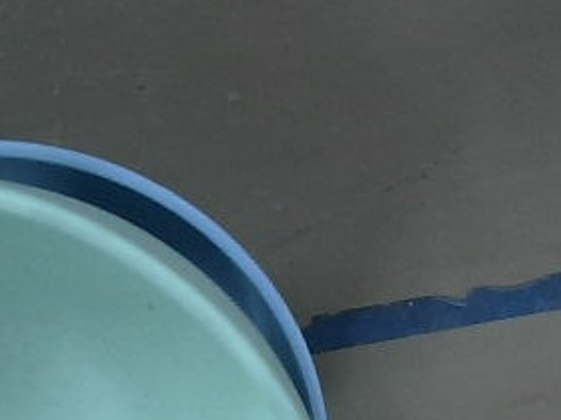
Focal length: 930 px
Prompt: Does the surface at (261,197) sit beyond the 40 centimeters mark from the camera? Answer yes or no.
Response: No

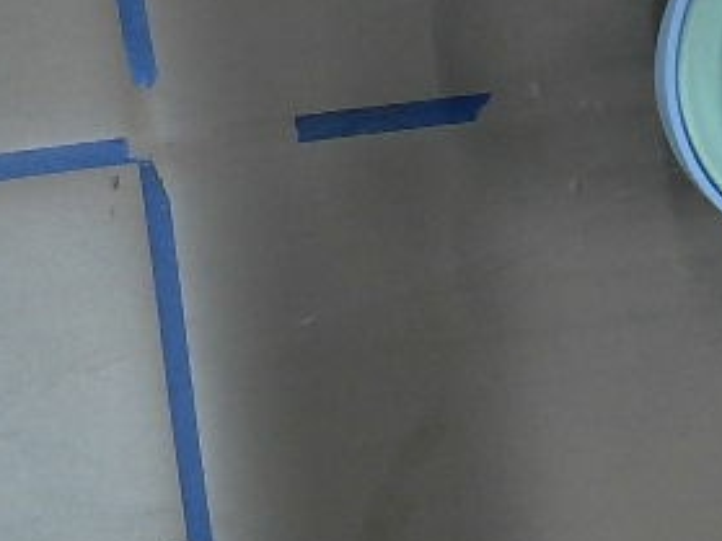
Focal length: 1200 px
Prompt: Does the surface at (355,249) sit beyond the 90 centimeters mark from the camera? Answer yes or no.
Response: No

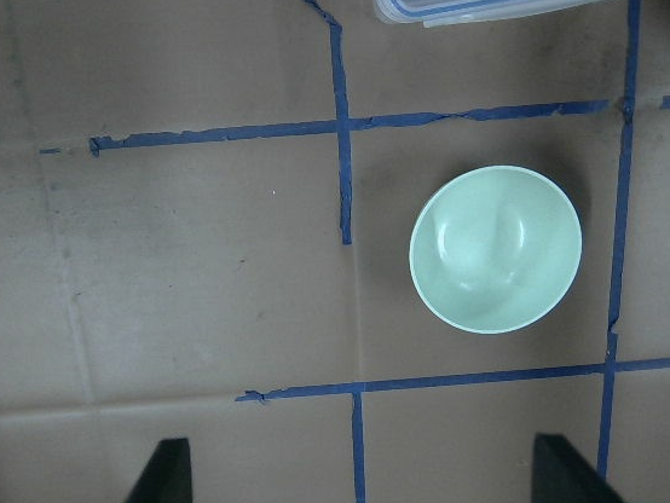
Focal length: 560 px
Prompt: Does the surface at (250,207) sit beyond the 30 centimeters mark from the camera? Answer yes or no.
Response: Yes

